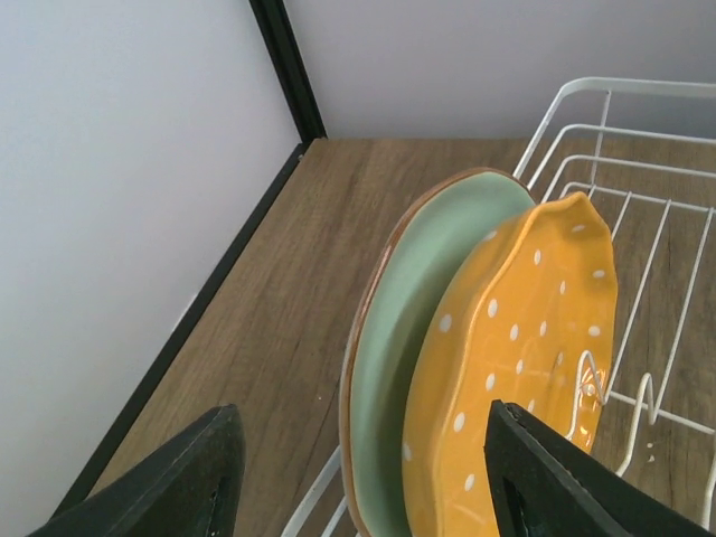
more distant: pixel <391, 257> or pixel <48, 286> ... Pixel <48, 286>.
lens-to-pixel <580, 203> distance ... 20 centimeters.
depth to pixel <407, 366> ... 17 centimeters.
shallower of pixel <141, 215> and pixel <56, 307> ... Pixel <56, 307>.
